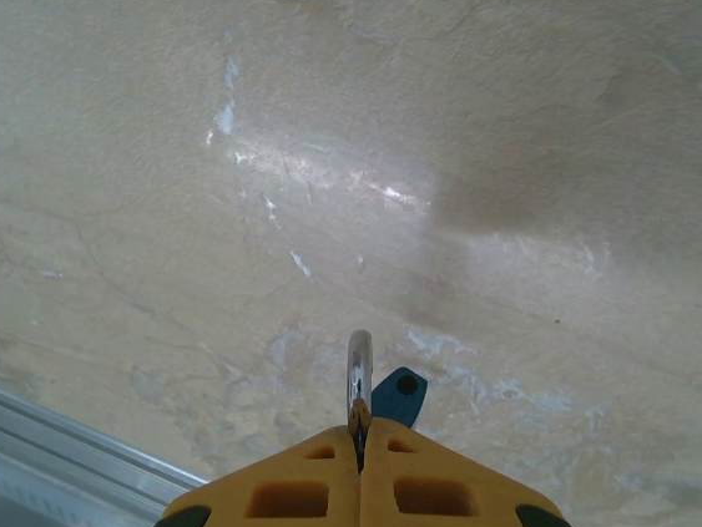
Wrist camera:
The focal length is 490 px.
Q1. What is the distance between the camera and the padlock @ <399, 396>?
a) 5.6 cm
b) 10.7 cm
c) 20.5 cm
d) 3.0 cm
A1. b)

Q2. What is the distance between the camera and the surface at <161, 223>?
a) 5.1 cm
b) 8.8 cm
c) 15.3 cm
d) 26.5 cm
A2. c)

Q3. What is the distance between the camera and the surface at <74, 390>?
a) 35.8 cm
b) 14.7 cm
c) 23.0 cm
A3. c)

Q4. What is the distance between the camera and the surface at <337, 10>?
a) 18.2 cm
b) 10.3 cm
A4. b)

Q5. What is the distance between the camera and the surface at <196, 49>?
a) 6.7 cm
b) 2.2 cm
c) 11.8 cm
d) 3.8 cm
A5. c)

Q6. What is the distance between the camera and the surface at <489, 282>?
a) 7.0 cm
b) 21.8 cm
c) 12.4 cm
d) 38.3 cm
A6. c)

